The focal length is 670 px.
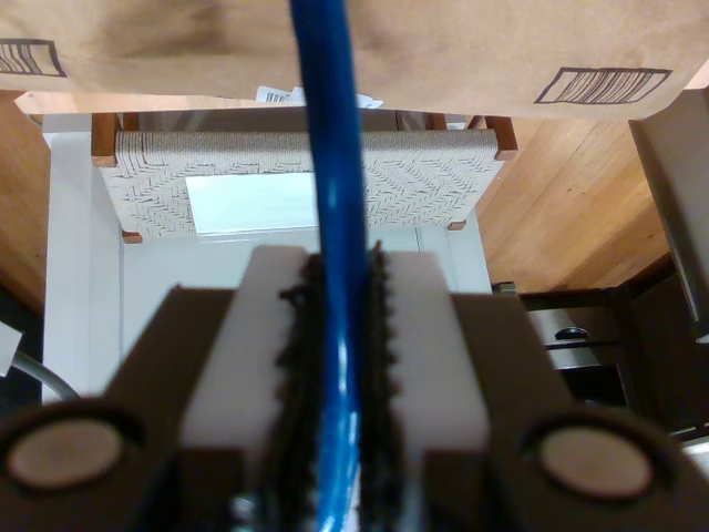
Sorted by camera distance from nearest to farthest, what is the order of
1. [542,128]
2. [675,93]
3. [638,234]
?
[675,93]
[542,128]
[638,234]

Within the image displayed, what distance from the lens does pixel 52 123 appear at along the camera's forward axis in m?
1.859

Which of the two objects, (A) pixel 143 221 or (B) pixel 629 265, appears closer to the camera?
(A) pixel 143 221

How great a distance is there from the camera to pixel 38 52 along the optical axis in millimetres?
374

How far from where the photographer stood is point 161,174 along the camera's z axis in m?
1.520

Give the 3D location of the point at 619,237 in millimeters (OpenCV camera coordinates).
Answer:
(1313, -132, 3465)

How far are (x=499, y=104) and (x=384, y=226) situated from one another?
148.4 cm

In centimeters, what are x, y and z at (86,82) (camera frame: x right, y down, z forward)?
(-16.4, -10.8, 40.6)

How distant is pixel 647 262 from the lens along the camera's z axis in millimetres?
3840

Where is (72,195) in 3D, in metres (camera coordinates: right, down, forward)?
(-0.753, -0.177, 1.764)

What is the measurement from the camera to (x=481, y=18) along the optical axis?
37.1 centimetres

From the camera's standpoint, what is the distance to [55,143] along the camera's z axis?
1838 mm

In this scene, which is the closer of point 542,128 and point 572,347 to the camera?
point 542,128

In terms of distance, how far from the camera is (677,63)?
0.430 meters

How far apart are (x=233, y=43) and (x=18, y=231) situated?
2.543m

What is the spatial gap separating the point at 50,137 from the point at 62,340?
58.6 centimetres

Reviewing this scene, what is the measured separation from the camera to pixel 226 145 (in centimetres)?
148.3

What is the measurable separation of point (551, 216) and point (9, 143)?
2238 millimetres

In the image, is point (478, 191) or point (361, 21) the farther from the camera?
point (478, 191)

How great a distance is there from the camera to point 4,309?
297.7 cm

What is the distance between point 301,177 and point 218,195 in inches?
8.23

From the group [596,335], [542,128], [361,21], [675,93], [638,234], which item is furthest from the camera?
[596,335]

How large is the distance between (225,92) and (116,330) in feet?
4.464
